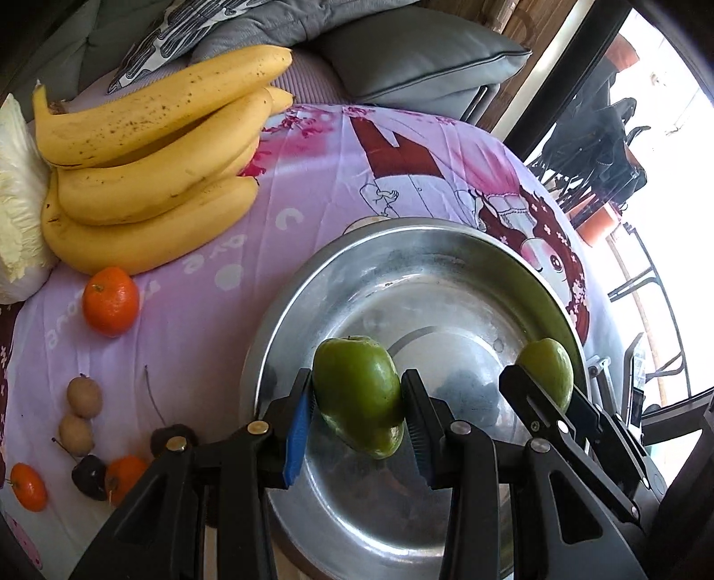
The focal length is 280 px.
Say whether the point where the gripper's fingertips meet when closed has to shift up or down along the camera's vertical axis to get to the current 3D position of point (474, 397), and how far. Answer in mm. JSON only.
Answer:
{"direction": "down", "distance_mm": 25}

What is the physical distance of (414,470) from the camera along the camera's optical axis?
134 mm

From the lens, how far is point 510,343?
18.2 cm

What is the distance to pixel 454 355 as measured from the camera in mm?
169

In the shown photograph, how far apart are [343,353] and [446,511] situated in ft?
0.404

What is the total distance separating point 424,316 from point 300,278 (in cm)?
8.7

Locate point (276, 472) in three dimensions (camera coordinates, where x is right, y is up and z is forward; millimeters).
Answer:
(-22, -46, 64)

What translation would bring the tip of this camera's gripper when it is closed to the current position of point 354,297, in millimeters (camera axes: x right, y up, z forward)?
(-1, 40, 28)

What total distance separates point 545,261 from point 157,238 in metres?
0.328

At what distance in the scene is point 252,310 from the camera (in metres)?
0.148

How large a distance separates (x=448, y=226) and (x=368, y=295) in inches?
2.71

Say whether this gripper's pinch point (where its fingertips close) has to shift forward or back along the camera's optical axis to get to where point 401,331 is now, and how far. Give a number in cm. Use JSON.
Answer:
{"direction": "forward", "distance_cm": 3.6}

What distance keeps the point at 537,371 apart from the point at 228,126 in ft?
0.737

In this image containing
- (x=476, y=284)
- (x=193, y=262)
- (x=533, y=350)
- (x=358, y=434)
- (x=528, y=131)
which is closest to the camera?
(x=358, y=434)

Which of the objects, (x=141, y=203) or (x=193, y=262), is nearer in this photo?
(x=141, y=203)

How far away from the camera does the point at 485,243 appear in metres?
0.170

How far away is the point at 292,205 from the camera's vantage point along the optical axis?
0.187 meters

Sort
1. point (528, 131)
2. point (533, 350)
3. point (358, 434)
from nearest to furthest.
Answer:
point (358, 434)
point (533, 350)
point (528, 131)

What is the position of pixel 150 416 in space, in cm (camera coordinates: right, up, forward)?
(-11.2, -5.9, 11.0)

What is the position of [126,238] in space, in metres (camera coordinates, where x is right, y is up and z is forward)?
(-0.140, 0.042, 0.120)

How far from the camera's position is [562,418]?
9.0 centimetres

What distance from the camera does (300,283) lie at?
128 mm

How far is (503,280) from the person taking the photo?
0.181 m

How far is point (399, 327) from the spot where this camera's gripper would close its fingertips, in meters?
0.051

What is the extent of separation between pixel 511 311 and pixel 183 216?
0.783 feet

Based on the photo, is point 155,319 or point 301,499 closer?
point 301,499

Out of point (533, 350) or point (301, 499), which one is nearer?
point (301, 499)
